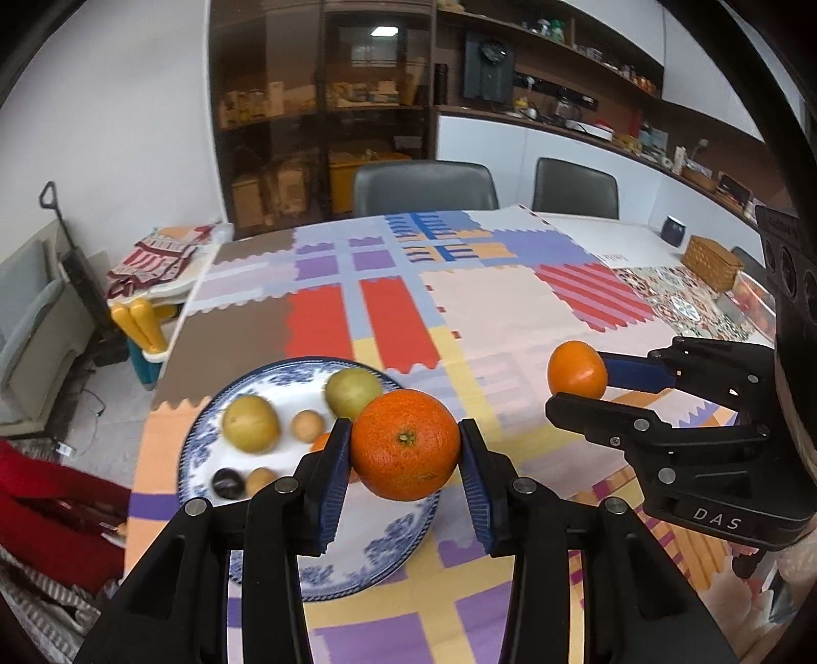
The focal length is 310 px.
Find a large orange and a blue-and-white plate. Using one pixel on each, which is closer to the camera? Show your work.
Large orange: at (404, 436), depth ≈ 9.9 cm
Blue-and-white plate: at (378, 533), depth ≈ 18.7 cm
Depths: 9.9 < 18.7
Closer to the camera: large orange
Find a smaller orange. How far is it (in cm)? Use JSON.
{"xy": [577, 370], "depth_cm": 13.2}
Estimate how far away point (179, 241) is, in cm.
105.5
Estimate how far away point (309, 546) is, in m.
0.06
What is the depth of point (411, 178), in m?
0.66
